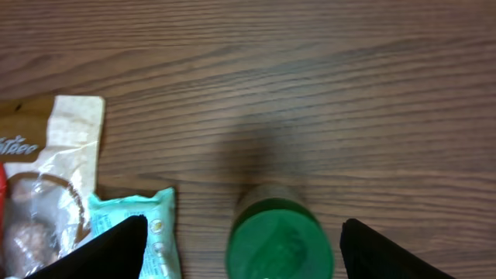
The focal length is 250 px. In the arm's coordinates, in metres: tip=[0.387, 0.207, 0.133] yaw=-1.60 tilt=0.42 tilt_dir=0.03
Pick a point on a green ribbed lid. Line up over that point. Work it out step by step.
Green ribbed lid: pixel (280, 247)
Going straight down, the gripper lands at: (249, 175)
Offset right in the image ~ 0.018 m
Offset up in the image ~ -0.024 m
Image right, in the arm's axes = (cos(yaw), sin(yaw)) = (cos(-1.60), sin(-1.60)) = (-0.029, -1.000)
Image up, in the arm's axes = (-sin(yaw), cos(yaw)) = (1.000, -0.029)
Move = offset right * image right + offset up * image up = 0.018 * (-0.029, -1.000) + (-0.024) * (1.000, -0.029) = (-0.025, -0.017) m
Goal = tip + move = (0.387, 0.207) + (-0.025, -0.017) = (0.362, 0.190) m
Length of the move = sqrt((-0.025)**2 + (-0.017)**2) = 0.030 m
Lined up before moving (within 0.02 m)? 0.030 >= 0.02, so no
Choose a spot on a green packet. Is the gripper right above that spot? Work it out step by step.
Green packet: pixel (111, 211)
Going straight down, the gripper lands at: (249, 175)
Offset right in the image ~ -0.118 m
Offset up in the image ~ -0.029 m
Image right, in the arm's axes = (cos(yaw), sin(yaw)) = (cos(-1.60), sin(-1.60)) = (-0.029, -1.000)
Image up, in the arm's axes = (-sin(yaw), cos(yaw)) = (1.000, -0.029)
Move = offset right * image right + offset up * image up = -0.118 * (-0.029, -1.000) + (-0.029) * (1.000, -0.029) = (-0.026, 0.119) m
Goal = tip + move = (0.387, 0.207) + (-0.026, 0.119) = (0.361, 0.326) m
Length of the move = sqrt((-0.026)**2 + 0.119**2) = 0.122 m
Lined up (within 0.02 m)? 0.122 >= 0.02, so no
